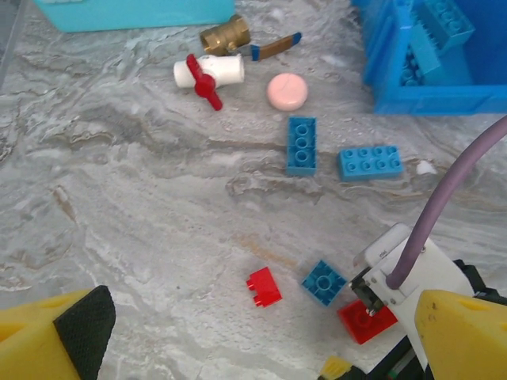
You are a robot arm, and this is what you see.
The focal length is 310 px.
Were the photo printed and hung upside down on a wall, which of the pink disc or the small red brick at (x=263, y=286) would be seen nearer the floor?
The pink disc.
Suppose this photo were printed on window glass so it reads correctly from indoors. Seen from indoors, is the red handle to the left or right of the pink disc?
Left.
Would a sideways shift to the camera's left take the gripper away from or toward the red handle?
Toward.
